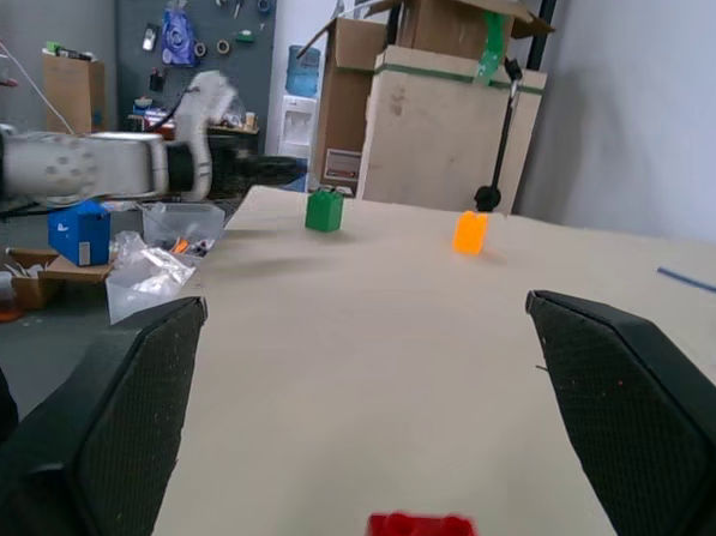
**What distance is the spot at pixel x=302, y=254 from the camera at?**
45.4 cm

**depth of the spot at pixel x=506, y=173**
130.9 cm

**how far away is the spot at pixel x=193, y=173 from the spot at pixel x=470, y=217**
31.0 cm

